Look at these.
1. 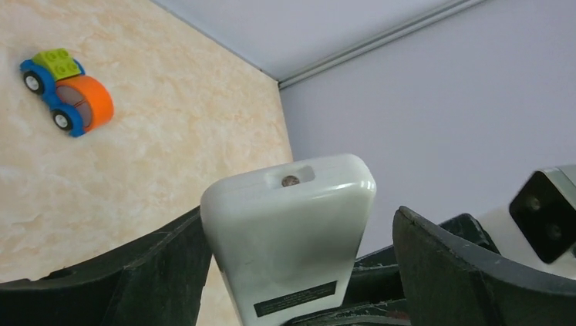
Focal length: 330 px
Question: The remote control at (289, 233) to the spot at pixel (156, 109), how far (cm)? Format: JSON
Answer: {"estimate_cm": 50.7}

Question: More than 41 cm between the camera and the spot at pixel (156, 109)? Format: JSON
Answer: {"estimate": true}

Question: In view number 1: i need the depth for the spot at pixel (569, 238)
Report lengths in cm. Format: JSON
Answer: {"estimate_cm": 16.1}

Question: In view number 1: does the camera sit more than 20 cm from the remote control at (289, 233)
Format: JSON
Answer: {"estimate": false}

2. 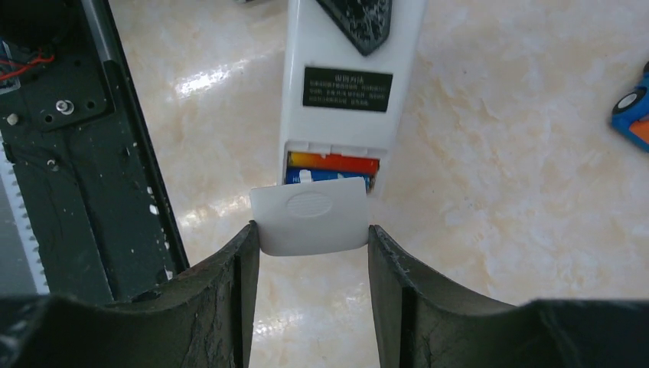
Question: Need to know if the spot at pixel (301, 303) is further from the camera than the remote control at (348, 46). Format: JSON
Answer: {"estimate": true}

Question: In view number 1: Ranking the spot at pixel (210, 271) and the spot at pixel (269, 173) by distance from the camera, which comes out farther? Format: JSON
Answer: {"estimate": "spot at pixel (210, 271)"}

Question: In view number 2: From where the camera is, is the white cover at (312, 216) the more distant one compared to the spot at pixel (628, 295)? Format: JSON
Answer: {"estimate": false}

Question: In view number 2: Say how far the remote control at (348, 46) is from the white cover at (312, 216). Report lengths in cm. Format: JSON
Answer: {"estimate_cm": 7.2}

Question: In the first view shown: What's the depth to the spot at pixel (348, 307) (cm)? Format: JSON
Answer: {"estimate_cm": 17.1}

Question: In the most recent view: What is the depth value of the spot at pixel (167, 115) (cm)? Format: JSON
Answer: {"estimate_cm": 30.8}

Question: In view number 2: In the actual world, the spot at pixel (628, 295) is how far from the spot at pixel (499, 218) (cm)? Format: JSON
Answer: {"estimate_cm": 13.9}

